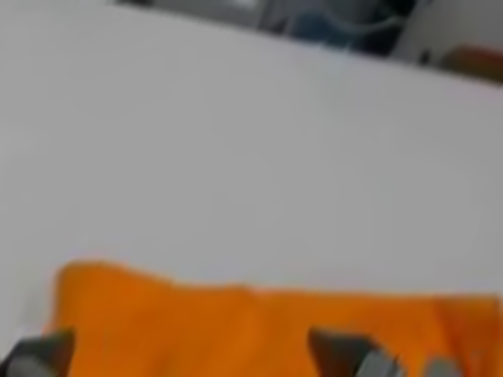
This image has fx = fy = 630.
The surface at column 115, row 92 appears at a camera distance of 19 inches.
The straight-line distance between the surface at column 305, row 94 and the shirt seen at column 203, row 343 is 13 inches.
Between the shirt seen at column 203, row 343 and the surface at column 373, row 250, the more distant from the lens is the surface at column 373, row 250.
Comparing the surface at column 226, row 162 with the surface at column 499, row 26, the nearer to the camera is the surface at column 226, row 162.
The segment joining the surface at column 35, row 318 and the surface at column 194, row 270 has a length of 4 inches.
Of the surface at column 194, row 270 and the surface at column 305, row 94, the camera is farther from the surface at column 305, row 94.
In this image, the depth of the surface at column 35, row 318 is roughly 12 inches.
